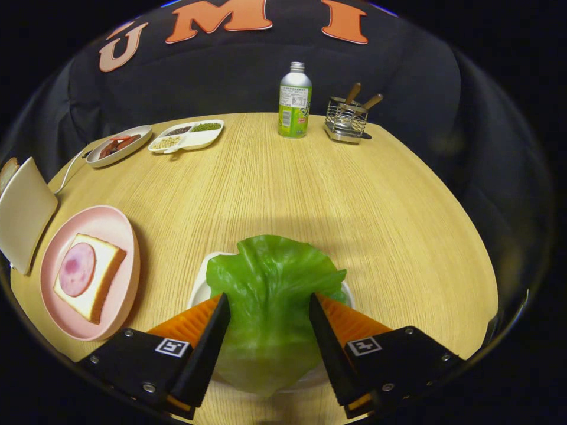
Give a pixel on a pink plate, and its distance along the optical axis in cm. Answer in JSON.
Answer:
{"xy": [114, 227], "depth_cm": 18.3}

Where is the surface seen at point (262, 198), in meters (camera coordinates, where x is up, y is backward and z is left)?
(0.022, -0.254, 0.027)

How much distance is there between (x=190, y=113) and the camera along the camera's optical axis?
0.579 metres

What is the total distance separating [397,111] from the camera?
537 mm

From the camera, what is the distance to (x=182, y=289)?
0.159m

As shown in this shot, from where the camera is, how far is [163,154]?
33.0 centimetres

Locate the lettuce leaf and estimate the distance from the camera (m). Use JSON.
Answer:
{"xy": [271, 289], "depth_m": 0.138}

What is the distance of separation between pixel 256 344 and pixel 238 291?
0.051 m

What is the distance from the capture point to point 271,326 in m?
0.122

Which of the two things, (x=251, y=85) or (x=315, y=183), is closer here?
(x=315, y=183)

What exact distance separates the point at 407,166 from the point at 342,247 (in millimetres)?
295

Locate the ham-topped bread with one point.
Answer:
[89,276]

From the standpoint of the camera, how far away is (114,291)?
0.446ft

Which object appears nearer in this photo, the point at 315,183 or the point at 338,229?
the point at 338,229

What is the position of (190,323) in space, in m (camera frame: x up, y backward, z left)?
(-0.078, -0.090, 0.056)

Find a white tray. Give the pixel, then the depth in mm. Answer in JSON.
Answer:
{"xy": [200, 289], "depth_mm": 151}

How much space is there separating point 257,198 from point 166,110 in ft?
2.246

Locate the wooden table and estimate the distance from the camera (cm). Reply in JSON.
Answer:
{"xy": [271, 189], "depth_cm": 26.7}

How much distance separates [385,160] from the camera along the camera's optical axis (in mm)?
350

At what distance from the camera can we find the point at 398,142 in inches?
17.37

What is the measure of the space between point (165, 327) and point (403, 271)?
238mm

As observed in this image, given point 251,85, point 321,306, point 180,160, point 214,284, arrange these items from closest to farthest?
1. point 321,306
2. point 214,284
3. point 180,160
4. point 251,85

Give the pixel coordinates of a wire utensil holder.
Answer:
[345,121]
